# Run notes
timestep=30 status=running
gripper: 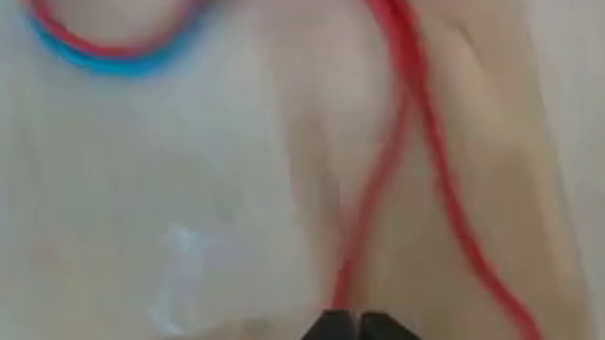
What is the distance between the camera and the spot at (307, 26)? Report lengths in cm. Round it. 11 cm
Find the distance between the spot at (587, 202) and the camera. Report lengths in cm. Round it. 11 cm
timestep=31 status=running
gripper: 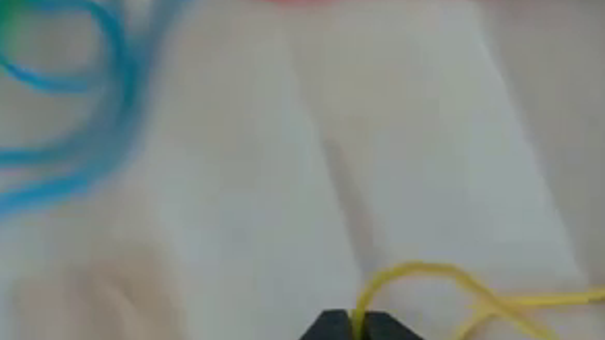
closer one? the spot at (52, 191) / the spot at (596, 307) the spot at (596, 307)
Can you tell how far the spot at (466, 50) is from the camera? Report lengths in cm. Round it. 17 cm
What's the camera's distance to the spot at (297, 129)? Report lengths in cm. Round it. 17 cm
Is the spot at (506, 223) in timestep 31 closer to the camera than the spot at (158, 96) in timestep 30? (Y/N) N
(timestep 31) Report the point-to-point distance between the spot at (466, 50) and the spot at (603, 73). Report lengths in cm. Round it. 3 cm
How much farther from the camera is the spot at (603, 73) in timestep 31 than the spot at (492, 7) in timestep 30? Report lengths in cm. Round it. 5 cm
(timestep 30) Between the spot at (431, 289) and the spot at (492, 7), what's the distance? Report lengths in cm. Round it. 5 cm
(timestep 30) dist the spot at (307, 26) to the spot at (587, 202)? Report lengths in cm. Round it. 6 cm
